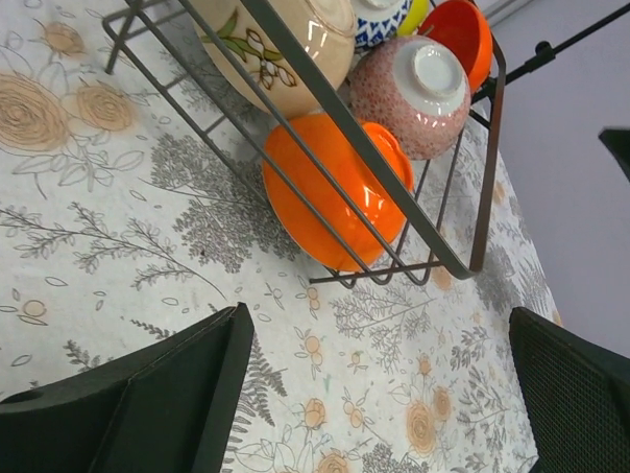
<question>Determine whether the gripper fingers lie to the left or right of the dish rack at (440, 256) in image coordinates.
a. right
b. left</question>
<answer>b</answer>
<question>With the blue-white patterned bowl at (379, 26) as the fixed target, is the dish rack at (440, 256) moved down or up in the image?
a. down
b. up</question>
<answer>b</answer>
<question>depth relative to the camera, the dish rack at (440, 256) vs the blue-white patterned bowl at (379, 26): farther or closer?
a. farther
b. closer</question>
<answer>b</answer>
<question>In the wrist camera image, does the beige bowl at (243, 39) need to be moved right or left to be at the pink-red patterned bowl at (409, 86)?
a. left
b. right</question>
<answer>b</answer>
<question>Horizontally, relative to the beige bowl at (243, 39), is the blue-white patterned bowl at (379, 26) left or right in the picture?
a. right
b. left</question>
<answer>a</answer>
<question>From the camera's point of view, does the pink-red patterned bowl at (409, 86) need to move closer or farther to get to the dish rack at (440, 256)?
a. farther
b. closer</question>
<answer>b</answer>
